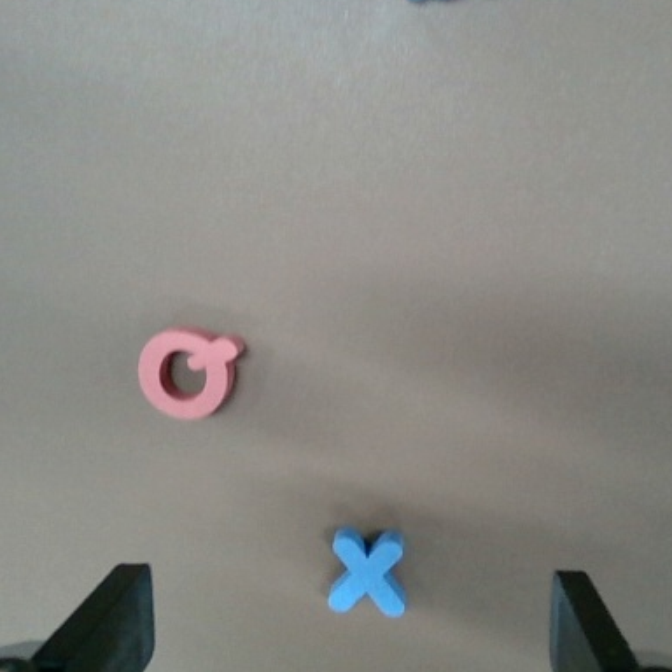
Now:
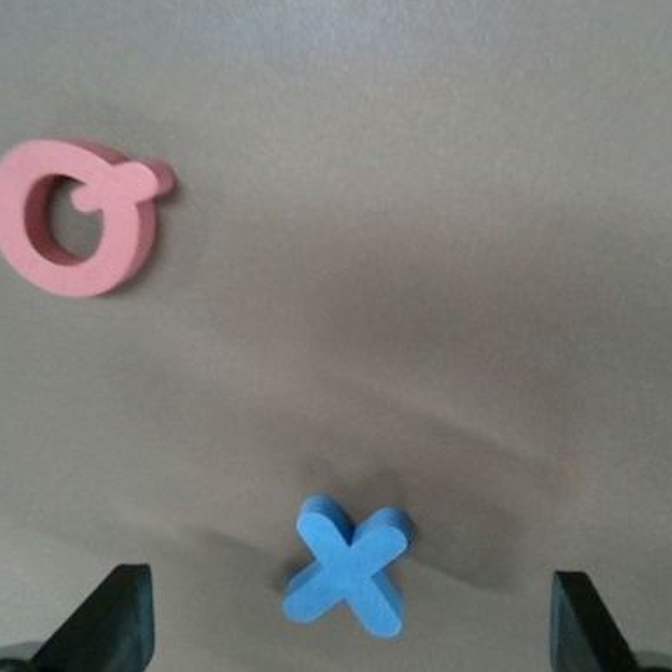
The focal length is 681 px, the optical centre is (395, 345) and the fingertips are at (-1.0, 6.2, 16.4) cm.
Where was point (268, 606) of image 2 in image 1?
[317, 604]
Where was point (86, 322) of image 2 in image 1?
[194, 432]
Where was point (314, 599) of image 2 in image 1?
[347, 595]
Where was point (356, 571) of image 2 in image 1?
[373, 574]
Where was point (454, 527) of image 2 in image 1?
[449, 539]
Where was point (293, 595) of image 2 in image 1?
[333, 594]
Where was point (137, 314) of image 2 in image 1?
[226, 425]
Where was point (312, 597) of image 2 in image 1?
[346, 594]
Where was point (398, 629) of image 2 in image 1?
[402, 610]
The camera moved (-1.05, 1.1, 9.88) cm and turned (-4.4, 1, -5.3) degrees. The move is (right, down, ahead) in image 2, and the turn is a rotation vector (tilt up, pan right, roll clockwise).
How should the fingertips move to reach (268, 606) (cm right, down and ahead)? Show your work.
In image 1: (317, 604)
Lens distortion: small
Without the rotation = (317, 604) rotated by (4.4, -1, 5.3) degrees = (286, 538)
Disparity in y = 538 - 606 = -68 px
Pixels from centre = 538 - 345 = 193 px
Depth = (focal length · move down - pixels from centre · move ahead) / disparity = (681 · 1.1 - 193 · 9.88) / (-68) = (749.1 - 1906.84) / (-68) = -1157.74 / (-68) = 17.0 cm
Right of the camera = (x - centre x) · depth / focal length = (268 - 395) · 17.0 / 681 = -3.2 cm
Down from the camera = (y - centre y) · depth / focal length = (606 - 345) · 17.0 / 681 = 6.5 cm
Offset = (right, down, depth) - fingertips = (-3.2, 6.5, 17.0) - (-1.0, 6.2, 16.4) = (-2.2, 0.3, 0.6) cm
Between the fingers? maybe
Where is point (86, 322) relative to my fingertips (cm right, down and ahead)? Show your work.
In image 1: (194, 432)
Lens distortion: small
Without the rotation = (194, 432) rotated by (4.4, -1, 5.3) degrees = (177, 360)
Disparity in x = 177 - 86 = 91 px
Pixels from centre = 177 - 395 = -218 px
Depth = (focal length · move right - pixels from centre · move ahead) / disparity = (681 · (-1.05) - (-218) · 9.88) / 91 = (-715.05 - (-2153.84)) / 91 = 1438.79 / 91 = 15.8 cm
Right of the camera = (x - centre x) · depth / focal length = (86 - 395) · 15.8 / 681 = -7.2 cm
Down from the camera = (y - centre y) · depth / focal length = (322 - 345) · 15.8 / 681 = -0.5 cm
Offset = (right, down, depth) - fingertips = (-7.2, -0.5, 15.8) - (-1.0, 6.2, 16.4) = (-6.2, -6.7, -0.6) cm
Between the fingers? no
